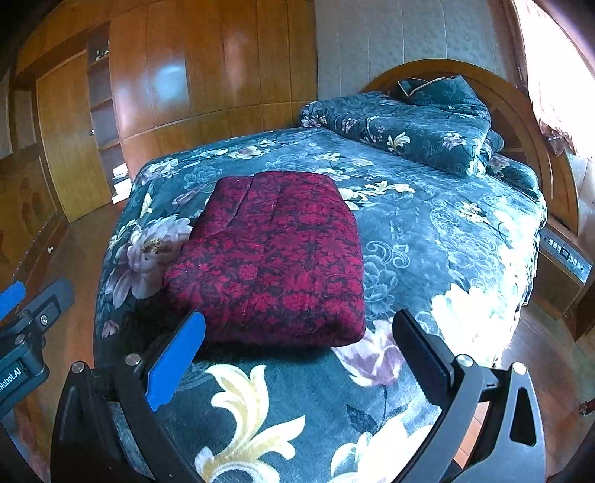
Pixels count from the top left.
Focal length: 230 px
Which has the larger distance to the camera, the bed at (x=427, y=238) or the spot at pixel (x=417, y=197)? The spot at pixel (x=417, y=197)
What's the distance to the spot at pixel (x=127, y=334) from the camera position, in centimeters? 24.6 centimeters
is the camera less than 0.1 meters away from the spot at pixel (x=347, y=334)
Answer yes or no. No
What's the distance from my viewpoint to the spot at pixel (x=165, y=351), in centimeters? 7.1 centimeters
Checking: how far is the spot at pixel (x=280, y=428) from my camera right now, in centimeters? 15.6 centimeters
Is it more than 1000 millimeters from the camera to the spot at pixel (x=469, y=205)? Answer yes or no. No
